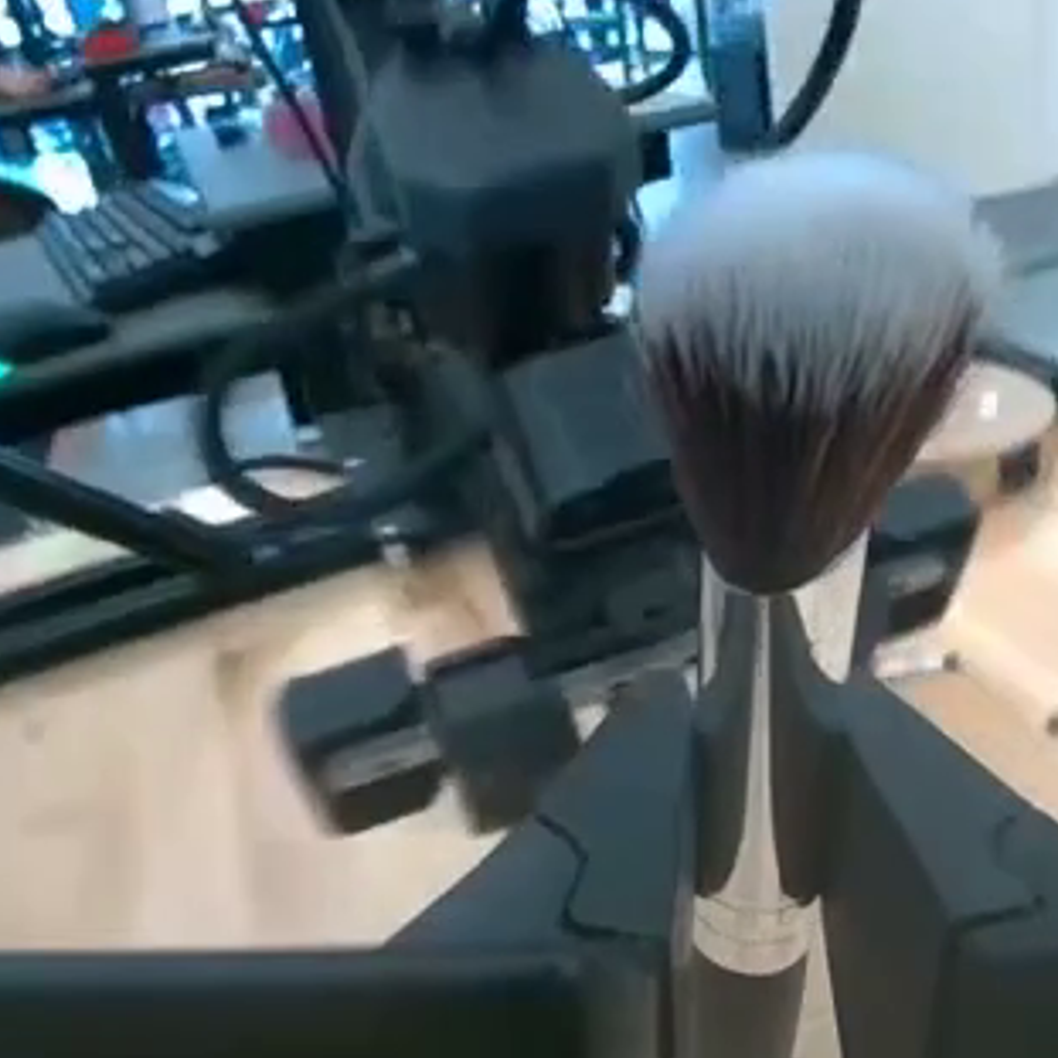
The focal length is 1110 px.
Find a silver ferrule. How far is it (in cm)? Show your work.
Position in the image: (773, 644)
Edges: (736, 970), (780, 598)
Span in the image = √((780 − 736)² + (970 − 598)²) = 375 px
True span ≈ 3.4 cm
Depth = focal length × true span / span in the image = 1110 × 3.4 / 375 = 10.1 cm
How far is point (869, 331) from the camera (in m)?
0.087
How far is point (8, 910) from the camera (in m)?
0.448
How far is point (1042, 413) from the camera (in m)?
0.622
